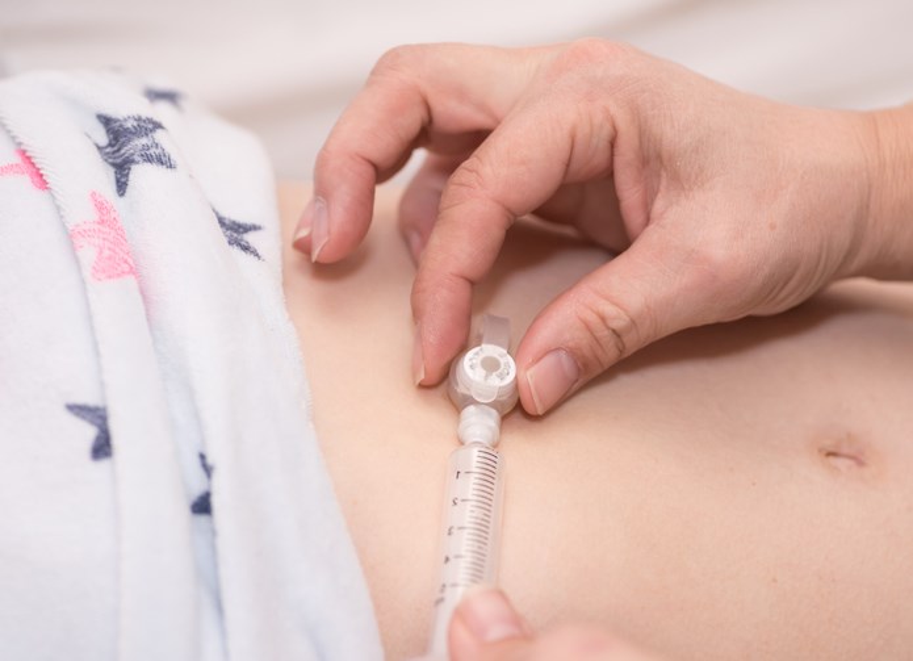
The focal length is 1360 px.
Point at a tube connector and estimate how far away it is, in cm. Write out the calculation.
Position in the image: (485, 384)
Opposite edges: (476, 442), (495, 317)
Size in pixels = sqrt((495 - 476)^2 + (442 - 317)^2) = 126 px
Actual size: about 3.3 cm
Distance = focal length * actual size / size in pixels = 1360 * 3.3 / 126 = 35.6 cm
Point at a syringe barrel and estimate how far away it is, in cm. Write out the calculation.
Position in the image: (467, 532)
Opposite edges: (443, 656), (485, 446)
Size in pixels = sqrt((485 - 443)^2 + (656 - 446)^2) = 214 px
Actual size: about 5.2 cm
Distance = focal length * actual size / size in pixels = 1360 * 5.2 / 214 = 33.0 cm
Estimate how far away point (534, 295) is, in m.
0.396
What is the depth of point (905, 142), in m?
0.397
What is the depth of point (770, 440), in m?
0.371
